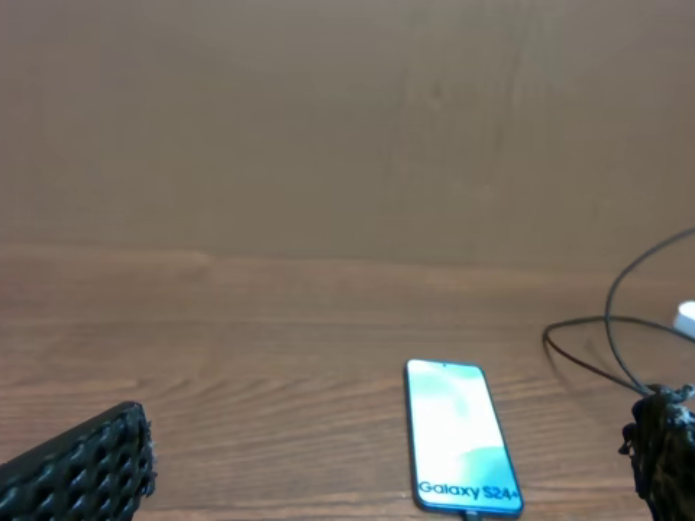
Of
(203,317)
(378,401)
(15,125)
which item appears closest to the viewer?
(378,401)

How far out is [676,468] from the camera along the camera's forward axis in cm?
7.7

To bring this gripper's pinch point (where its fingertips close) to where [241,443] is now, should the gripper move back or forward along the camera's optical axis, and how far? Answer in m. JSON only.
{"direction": "forward", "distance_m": 0.256}

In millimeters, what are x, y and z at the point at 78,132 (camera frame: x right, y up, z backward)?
(-304, 146, -552)

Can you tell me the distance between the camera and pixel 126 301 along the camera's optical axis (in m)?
0.501

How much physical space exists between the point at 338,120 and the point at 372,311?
0.785 feet

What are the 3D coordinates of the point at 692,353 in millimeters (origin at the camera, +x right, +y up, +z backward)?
(410, -111, -527)

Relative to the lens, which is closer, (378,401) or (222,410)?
(222,410)

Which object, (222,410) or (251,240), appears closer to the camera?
(222,410)

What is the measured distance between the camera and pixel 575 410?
420mm

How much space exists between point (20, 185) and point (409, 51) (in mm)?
481

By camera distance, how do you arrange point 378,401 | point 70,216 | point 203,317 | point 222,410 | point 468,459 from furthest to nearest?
point 70,216 → point 203,317 → point 378,401 → point 222,410 → point 468,459

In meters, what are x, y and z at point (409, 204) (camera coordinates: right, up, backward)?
(0.085, 0.076, -0.641)

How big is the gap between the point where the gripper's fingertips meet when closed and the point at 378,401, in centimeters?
32.3

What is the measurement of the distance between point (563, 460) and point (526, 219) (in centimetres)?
39.2

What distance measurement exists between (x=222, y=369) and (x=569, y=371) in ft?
1.131

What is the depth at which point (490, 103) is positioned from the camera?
0.599m

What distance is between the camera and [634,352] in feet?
1.696

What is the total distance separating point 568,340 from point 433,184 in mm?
263

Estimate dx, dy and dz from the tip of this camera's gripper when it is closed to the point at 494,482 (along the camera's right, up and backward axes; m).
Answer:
(0.100, -0.125, -0.233)

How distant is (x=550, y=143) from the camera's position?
2.075ft

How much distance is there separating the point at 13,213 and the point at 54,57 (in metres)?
0.190

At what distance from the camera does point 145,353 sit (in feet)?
1.412

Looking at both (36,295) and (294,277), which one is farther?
(294,277)

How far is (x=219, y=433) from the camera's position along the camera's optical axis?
1.173 ft

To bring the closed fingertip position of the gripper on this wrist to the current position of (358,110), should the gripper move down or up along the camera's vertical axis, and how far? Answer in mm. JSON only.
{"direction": "up", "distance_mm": 219}

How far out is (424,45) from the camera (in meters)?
0.561
